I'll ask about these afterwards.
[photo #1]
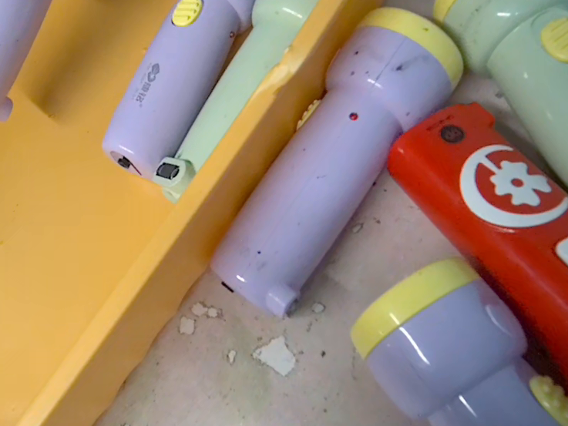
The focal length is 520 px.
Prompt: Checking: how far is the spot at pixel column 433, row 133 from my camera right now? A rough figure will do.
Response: About 21 cm

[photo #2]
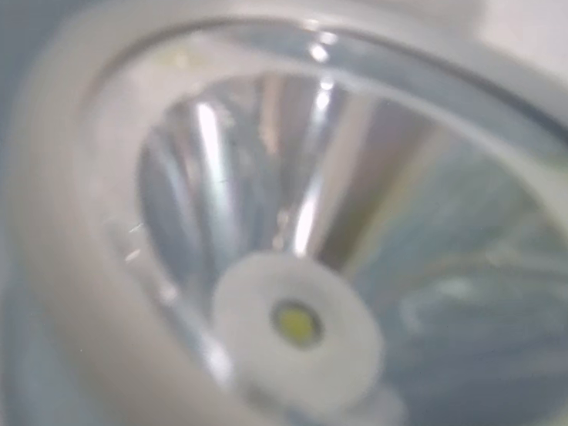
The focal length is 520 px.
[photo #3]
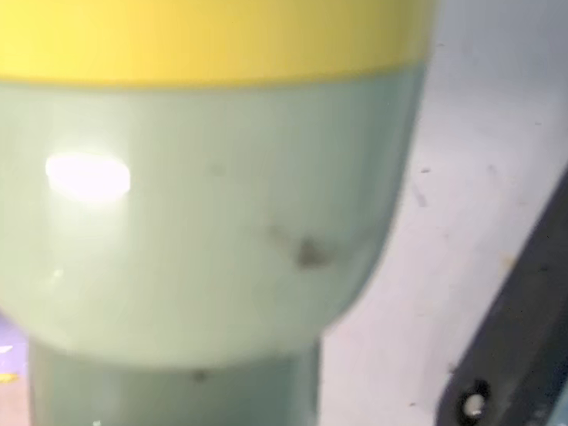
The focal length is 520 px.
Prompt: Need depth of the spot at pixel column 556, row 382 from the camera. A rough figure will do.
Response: About 21 cm

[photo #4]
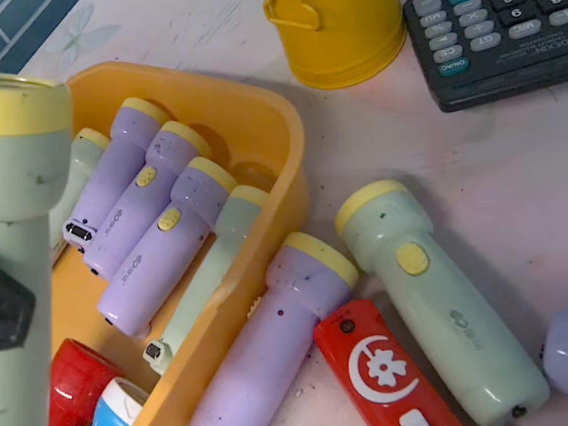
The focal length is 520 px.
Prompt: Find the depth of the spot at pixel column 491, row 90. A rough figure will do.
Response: About 35 cm

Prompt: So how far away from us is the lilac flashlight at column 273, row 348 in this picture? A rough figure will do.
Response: About 29 cm

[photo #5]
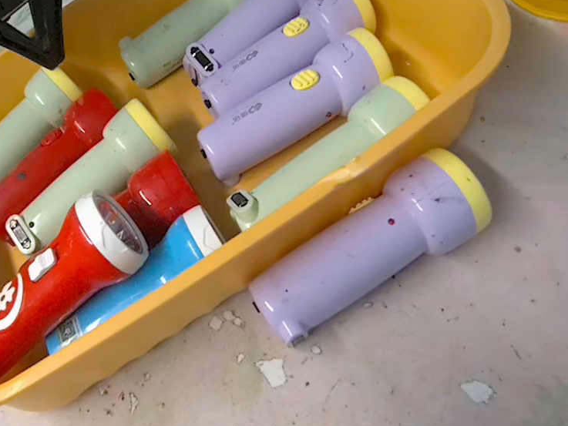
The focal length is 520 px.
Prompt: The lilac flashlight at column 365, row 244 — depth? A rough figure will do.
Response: About 28 cm

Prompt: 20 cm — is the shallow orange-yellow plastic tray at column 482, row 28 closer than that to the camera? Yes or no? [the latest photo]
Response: No

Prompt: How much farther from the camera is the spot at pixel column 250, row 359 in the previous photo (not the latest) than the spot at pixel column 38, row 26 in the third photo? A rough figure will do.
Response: 25 cm

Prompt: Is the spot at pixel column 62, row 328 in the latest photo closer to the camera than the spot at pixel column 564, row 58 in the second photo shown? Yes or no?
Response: No

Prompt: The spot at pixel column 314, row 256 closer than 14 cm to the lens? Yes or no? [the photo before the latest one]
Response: No

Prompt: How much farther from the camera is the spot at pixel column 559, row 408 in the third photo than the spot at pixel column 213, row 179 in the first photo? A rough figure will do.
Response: 4 cm

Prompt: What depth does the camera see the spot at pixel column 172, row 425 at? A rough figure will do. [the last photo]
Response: About 28 cm

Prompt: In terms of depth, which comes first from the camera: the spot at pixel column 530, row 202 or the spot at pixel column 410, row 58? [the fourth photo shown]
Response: The spot at pixel column 530, row 202

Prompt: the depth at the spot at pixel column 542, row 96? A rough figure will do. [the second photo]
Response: About 6 cm

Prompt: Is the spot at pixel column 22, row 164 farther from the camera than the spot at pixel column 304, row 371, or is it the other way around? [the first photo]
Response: The spot at pixel column 22, row 164

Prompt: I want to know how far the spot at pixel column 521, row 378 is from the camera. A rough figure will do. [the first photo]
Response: About 17 cm

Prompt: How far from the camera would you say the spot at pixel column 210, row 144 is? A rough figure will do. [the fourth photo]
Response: About 41 cm

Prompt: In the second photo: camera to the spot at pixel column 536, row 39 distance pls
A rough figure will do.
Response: About 6 cm

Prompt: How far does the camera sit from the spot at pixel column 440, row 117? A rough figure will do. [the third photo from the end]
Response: About 24 cm

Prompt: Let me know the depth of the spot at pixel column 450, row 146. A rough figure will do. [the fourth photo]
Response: About 37 cm

